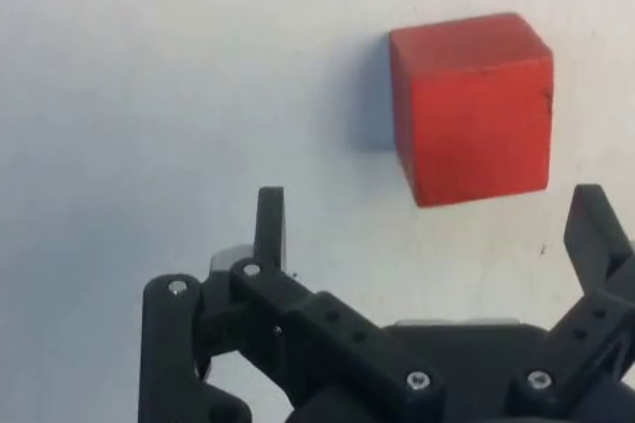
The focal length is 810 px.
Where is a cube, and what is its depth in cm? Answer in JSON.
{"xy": [470, 107], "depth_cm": 27.2}
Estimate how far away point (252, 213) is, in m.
0.344
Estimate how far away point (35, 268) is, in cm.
35.0
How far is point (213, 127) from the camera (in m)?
0.319
